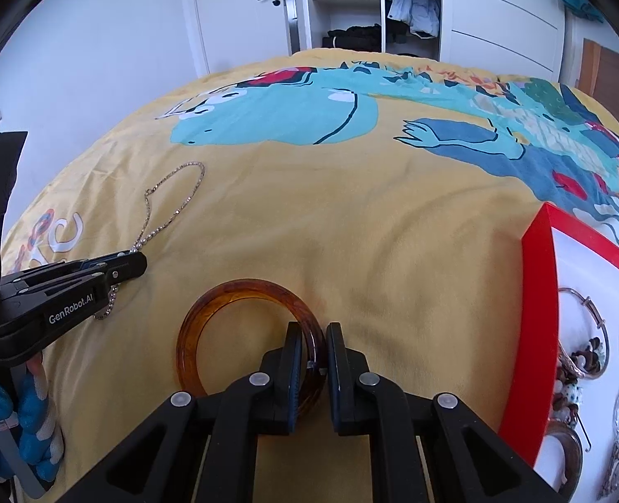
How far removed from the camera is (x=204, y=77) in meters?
0.77

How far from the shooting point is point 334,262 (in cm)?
14.2

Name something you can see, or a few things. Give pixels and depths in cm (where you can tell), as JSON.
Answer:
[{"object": "necklace", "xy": [176, 209]}, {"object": "red-rimmed white tray", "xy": [532, 313]}, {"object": "amber bangle", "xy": [242, 289]}, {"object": "bedspread", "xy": [390, 252], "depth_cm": 14.2}]

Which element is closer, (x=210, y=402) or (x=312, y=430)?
(x=210, y=402)

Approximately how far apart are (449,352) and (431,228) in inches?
3.13

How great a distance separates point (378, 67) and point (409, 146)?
0.46 m

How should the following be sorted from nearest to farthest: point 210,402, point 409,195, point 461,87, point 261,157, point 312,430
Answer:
1. point 210,402
2. point 312,430
3. point 409,195
4. point 261,157
5. point 461,87

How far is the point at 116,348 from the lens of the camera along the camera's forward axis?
0.388 ft

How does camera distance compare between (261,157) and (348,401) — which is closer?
(348,401)

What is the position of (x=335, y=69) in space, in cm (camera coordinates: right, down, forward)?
(6.0, -43.6, 49.2)

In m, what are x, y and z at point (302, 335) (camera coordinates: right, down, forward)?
(-0.003, 0.038, 0.112)

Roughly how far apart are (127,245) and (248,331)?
0.14 meters

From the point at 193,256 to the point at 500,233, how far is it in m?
0.21

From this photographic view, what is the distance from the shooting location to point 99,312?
133 millimetres

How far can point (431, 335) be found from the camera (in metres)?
0.11

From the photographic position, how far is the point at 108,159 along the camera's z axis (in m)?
0.31

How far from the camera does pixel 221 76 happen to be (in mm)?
698

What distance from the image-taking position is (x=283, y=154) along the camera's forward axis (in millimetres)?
223
